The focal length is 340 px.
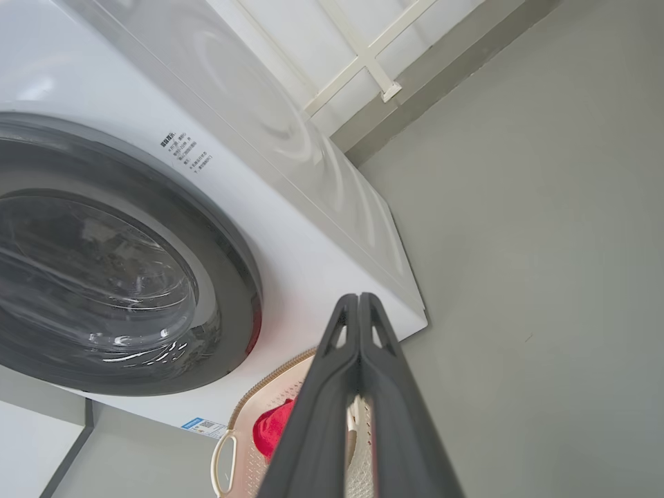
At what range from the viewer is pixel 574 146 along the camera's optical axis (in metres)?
0.597

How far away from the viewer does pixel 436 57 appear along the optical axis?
1.105 meters

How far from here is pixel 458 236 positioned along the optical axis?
67.7 cm

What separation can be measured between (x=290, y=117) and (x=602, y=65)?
651mm

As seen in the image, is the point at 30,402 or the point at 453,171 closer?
the point at 453,171

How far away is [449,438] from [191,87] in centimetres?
55.8

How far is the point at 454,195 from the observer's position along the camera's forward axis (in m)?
0.758

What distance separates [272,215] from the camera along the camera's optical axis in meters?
0.425

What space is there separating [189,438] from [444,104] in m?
1.204

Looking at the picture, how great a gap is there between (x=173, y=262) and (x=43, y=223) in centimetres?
15.9

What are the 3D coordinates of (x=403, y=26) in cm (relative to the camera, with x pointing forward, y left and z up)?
(104.6, -22.4, 70.0)

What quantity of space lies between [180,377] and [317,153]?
1.509ft

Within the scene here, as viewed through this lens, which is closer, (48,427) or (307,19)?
(307,19)

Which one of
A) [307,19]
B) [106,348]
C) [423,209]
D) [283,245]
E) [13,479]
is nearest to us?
[283,245]

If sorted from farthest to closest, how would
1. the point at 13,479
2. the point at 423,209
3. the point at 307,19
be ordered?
the point at 13,479 → the point at 307,19 → the point at 423,209

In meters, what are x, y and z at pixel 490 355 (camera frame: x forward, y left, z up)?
(0.489, -0.231, -0.157)

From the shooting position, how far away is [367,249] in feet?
1.805

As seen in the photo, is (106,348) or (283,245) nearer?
(283,245)

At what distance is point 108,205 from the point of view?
39.4 centimetres

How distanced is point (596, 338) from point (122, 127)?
1.963ft

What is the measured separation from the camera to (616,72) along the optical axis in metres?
0.623

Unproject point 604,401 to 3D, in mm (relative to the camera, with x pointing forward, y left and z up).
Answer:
(365, -308, -173)

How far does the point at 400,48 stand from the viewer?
46.45 inches
